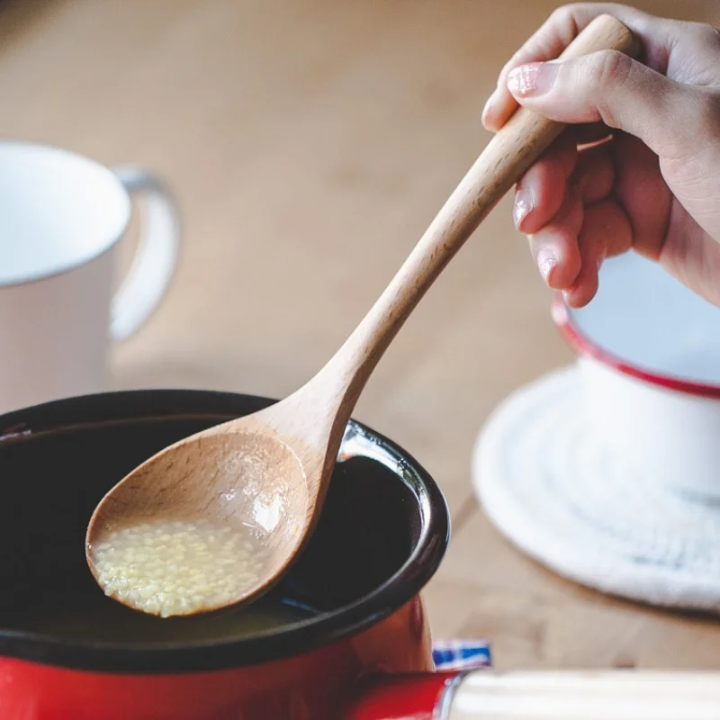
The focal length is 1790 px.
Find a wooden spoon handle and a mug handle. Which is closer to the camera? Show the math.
Wooden spoon handle: at (462, 218), depth ≈ 49.9 cm
Mug handle: at (148, 254), depth ≈ 70.7 cm
Depths: 49.9 < 70.7
Closer: wooden spoon handle
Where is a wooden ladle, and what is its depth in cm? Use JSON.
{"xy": [319, 411], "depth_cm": 48.3}
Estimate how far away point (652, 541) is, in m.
0.648
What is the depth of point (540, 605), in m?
0.625
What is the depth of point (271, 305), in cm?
78.9
